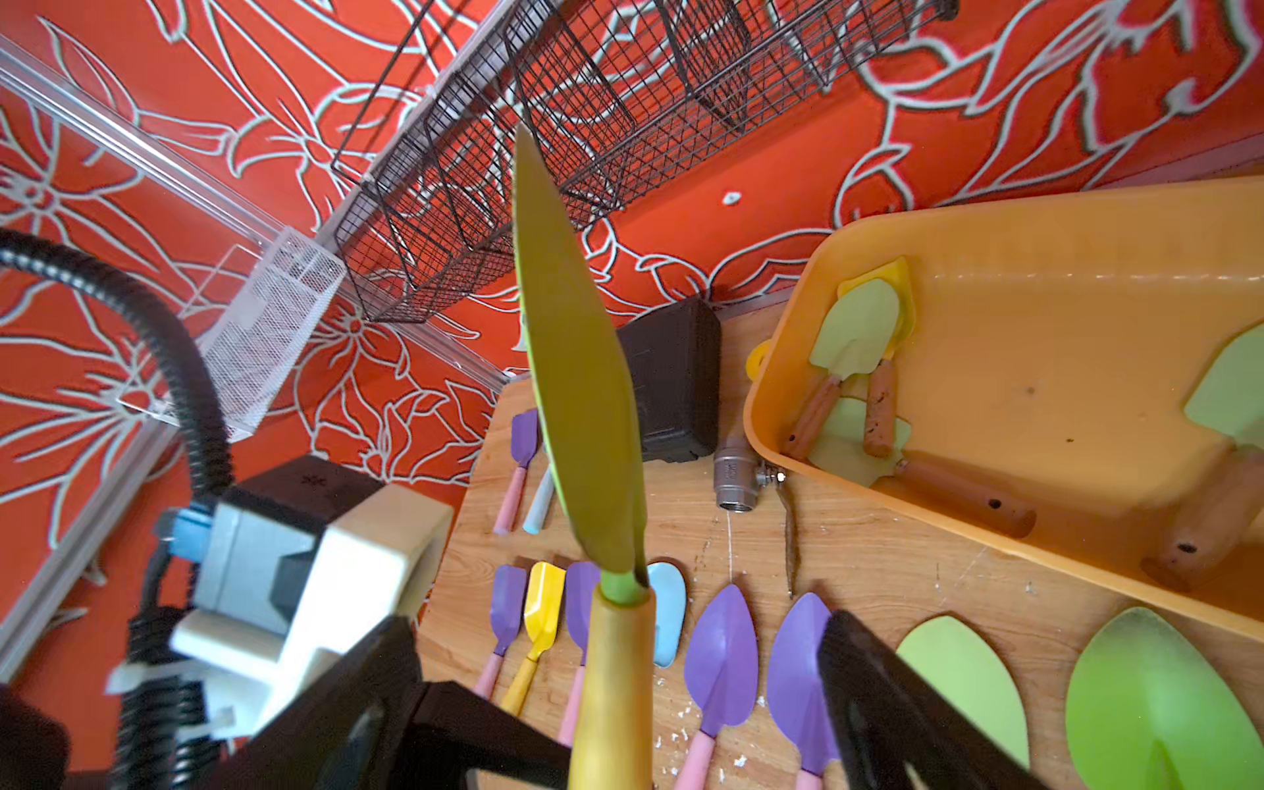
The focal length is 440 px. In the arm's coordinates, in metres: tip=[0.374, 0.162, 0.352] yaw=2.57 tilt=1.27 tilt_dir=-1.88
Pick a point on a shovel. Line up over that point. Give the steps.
Shovel: pixel (721, 659)
Where the gripper would land: (951, 745)
Offset right in the picture: about -0.152 m
Offset up in the picture: about 0.062 m
Picture right, in the arm's axes = (cos(yaw), sin(yaw)) = (cos(2.57), sin(2.57)) = (-0.841, 0.541)
Picture up, in the arm's axes = (-sin(yaw), cos(yaw)) = (-0.541, -0.841)
Move = offset right * picture right + offset up * picture up = -0.152 * (-0.841, 0.541) + 0.062 * (-0.541, -0.841) = (0.094, -0.134) m
Target = tip + move = (0.374, 0.162) + (0.094, -0.134) = (0.468, 0.028) m
Length of the move = sqrt(0.094^2 + (-0.134)^2) = 0.164 m
Already lined up (within 0.02 m)? 0.164 >= 0.02, so no
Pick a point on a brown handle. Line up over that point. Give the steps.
Brown handle: pixel (923, 473)
Where the gripper would land: (951, 745)
Offset right in the picture: about 0.053 m (as if seen from straight overhead; perspective puts the point's pixel left of the landing spot)
Offset up in the picture: about 0.156 m
Picture right, in the arm's axes = (cos(yaw), sin(yaw)) = (cos(2.57), sin(2.57)) = (-0.841, 0.541)
Picture up, in the arm's axes = (-sin(yaw), cos(yaw)) = (-0.541, -0.841)
Move = offset right * picture right + offset up * picture up = 0.053 * (-0.841, 0.541) + 0.156 * (-0.541, -0.841) = (-0.129, -0.103) m
Target = tip + move = (0.374, 0.162) + (-0.129, -0.103) = (0.245, 0.059) m
Length of the move = sqrt((-0.129)^2 + (-0.103)^2) = 0.165 m
Already lined up (within 0.02 m)? 0.165 >= 0.02, so no
